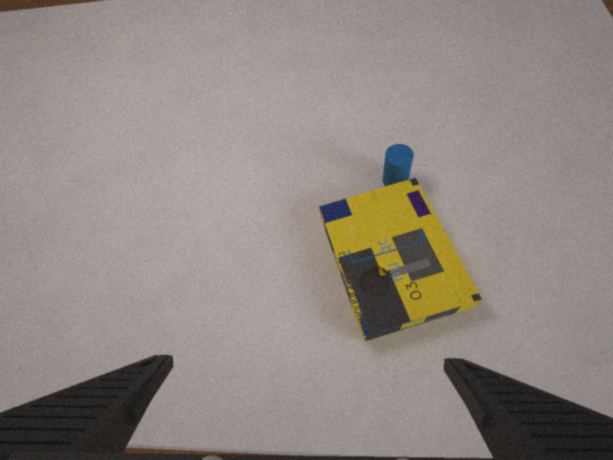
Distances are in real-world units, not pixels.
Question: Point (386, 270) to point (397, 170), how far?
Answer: around 9.6 cm

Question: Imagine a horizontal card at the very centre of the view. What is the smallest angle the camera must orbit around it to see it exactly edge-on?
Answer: around 60°

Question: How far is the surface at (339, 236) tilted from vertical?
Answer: around 90°

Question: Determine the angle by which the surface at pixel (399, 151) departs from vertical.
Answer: around 90°

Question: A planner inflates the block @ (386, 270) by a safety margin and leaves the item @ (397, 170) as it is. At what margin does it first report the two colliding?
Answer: around 0.5 cm

